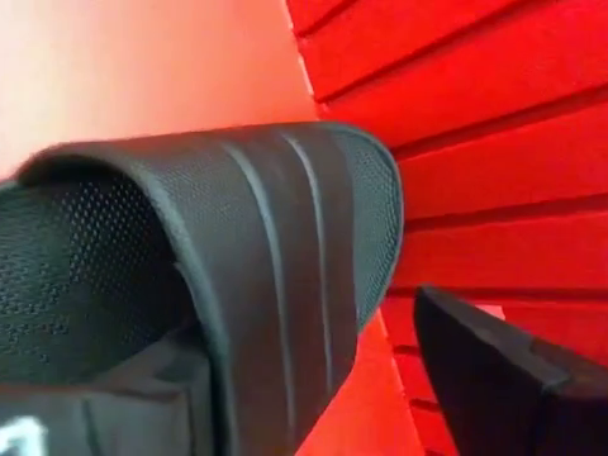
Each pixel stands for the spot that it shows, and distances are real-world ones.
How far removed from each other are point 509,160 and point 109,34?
142 mm

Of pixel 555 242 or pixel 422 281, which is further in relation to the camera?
pixel 422 281

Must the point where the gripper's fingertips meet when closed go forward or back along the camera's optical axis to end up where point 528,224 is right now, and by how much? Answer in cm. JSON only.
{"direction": "forward", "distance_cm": 3.5}

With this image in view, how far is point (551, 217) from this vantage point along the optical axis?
0.454 ft

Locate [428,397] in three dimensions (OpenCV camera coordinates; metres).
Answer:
(0.061, 0.083, 0.200)

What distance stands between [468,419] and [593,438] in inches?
1.24

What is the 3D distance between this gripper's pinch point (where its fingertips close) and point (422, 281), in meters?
0.085

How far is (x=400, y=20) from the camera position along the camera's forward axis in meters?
0.152

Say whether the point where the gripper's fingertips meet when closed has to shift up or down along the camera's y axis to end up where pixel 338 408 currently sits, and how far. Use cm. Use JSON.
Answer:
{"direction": "down", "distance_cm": 6.0}

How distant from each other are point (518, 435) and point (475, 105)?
112 mm

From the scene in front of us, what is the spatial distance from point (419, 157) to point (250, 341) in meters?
0.109

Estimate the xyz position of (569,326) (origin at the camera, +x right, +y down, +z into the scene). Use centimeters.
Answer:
(9.3, 3.5, 14.5)

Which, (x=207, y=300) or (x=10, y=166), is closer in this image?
(x=207, y=300)

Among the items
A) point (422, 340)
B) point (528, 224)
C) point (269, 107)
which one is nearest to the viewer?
point (422, 340)

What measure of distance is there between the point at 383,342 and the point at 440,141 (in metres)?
0.102

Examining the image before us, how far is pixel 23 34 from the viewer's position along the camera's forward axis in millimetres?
118

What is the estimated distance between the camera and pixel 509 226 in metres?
0.149

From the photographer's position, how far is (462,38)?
13.9 cm

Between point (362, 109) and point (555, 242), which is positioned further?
point (362, 109)

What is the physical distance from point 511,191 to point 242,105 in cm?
10.6

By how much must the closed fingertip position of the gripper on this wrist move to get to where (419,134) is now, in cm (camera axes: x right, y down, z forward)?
(3.7, -5.5, 5.2)

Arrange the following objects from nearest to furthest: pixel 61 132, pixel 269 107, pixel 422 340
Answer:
1. pixel 422 340
2. pixel 61 132
3. pixel 269 107

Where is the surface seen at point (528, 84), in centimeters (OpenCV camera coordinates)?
(7.1, -4.5, 13.1)

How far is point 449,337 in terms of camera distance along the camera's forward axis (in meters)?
0.086

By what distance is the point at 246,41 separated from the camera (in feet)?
0.558

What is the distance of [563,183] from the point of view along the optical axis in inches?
5.23

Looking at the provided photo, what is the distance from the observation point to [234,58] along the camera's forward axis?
165mm
